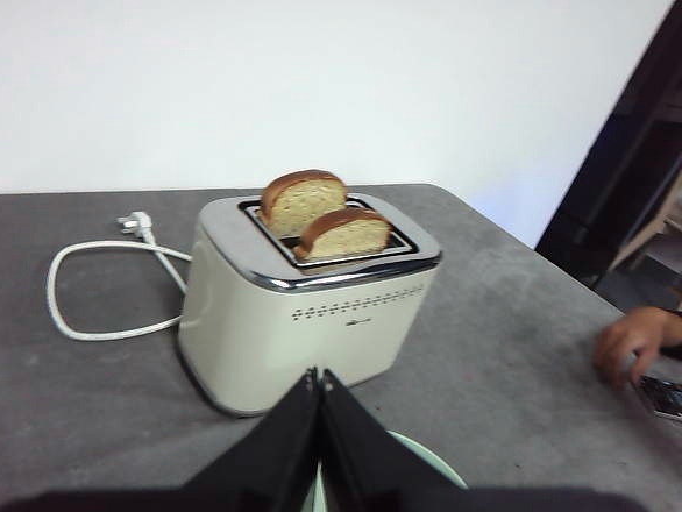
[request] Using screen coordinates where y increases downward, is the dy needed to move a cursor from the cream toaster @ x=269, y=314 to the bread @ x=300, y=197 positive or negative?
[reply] Negative.
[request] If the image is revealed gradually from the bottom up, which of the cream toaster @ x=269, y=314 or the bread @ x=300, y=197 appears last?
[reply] The bread.
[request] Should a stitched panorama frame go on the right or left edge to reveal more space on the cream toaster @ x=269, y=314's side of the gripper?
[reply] Left.
